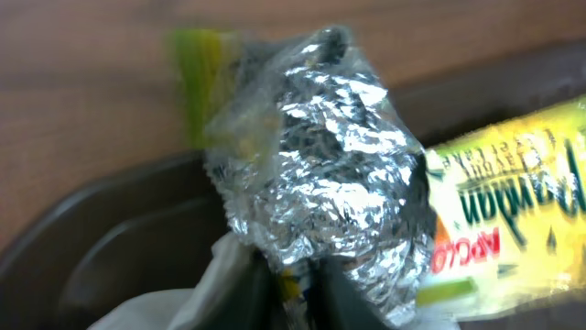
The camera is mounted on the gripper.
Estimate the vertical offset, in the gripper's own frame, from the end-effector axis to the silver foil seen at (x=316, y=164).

Up by 2.7 centimetres

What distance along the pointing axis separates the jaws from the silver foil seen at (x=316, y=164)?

About 2.2 centimetres

